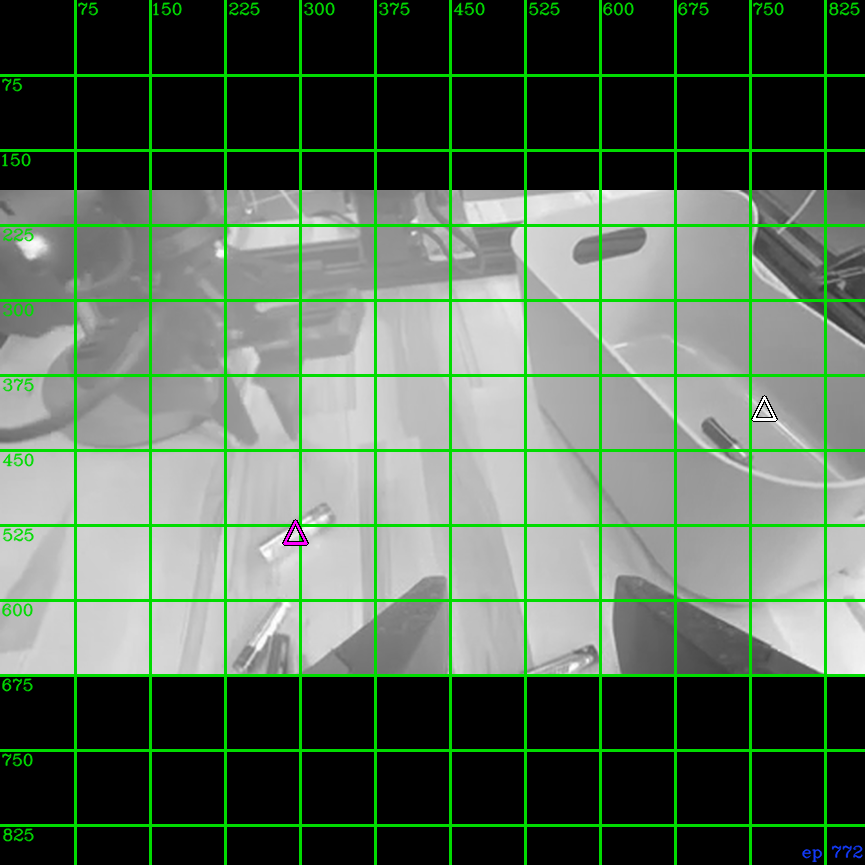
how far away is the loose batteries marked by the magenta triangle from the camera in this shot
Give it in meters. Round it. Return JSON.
{"estimate_m": 0.36}

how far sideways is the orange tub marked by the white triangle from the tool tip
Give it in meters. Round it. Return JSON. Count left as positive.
{"left_m": -0.19}

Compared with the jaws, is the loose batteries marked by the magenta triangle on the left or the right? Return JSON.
{"estimate": "left"}

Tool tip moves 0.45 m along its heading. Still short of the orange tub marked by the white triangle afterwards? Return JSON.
{"estimate": false}

